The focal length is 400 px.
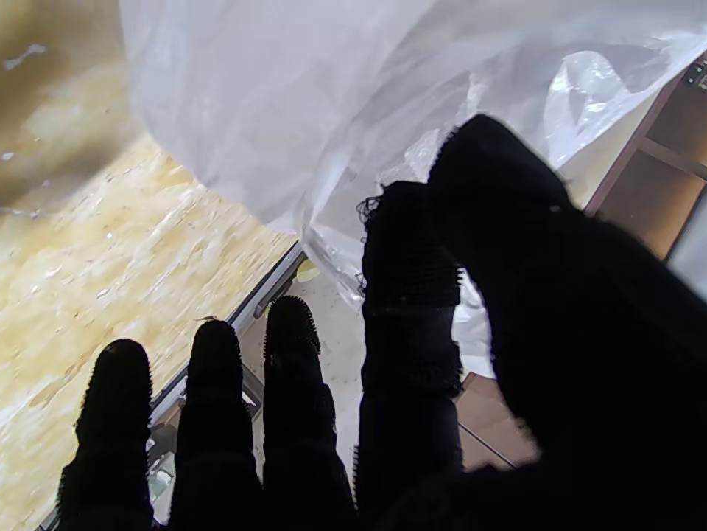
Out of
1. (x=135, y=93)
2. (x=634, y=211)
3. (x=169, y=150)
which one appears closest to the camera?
(x=135, y=93)

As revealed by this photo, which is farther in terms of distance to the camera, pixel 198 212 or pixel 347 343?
pixel 347 343

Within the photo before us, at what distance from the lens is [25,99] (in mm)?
118

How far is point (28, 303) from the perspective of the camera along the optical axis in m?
0.183

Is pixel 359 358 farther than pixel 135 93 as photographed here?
Yes

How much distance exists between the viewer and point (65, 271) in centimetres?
19.1

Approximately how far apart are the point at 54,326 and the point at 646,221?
77.1 cm

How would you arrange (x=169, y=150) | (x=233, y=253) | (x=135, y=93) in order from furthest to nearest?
1. (x=233, y=253)
2. (x=169, y=150)
3. (x=135, y=93)

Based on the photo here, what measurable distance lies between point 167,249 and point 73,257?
80 millimetres

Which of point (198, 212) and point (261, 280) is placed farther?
point (261, 280)

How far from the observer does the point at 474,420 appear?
57.8 cm

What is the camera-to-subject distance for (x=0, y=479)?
289 millimetres

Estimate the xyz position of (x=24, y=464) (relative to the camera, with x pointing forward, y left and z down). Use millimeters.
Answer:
(310, 274, 166)

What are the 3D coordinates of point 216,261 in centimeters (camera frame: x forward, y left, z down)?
(36.6, 12.8, -0.4)

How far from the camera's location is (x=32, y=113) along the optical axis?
0.123m

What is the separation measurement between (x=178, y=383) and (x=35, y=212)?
1.611ft

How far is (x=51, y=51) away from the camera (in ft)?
0.380

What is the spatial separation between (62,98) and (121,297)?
161 mm

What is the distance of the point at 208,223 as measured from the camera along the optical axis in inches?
11.62

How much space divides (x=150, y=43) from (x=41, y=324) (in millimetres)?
159

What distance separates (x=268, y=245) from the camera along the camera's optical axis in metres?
0.477

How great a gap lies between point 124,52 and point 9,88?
0.041 m

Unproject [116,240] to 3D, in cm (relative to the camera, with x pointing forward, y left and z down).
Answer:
(21.0, 13.0, -1.4)
